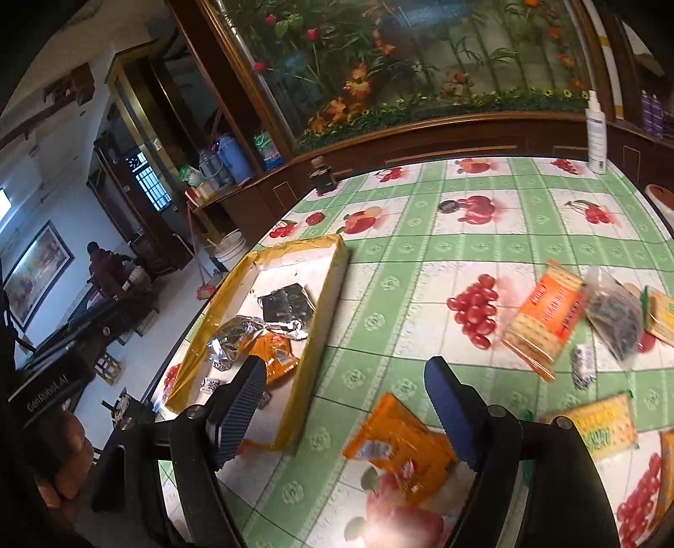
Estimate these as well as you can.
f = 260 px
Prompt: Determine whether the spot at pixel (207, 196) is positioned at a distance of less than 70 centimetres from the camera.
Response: No

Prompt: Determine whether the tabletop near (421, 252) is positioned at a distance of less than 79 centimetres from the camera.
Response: Yes

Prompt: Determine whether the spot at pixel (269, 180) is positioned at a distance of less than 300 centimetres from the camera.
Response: Yes

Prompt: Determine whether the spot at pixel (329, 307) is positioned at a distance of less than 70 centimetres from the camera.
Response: Yes

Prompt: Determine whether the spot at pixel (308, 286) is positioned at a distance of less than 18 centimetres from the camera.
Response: No

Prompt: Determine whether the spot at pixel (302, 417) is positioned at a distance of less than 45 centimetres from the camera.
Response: Yes

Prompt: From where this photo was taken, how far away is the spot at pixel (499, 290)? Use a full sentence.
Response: Seen from the camera, the spot at pixel (499, 290) lies at a depth of 23.6 centimetres.

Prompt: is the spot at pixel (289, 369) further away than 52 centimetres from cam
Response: No

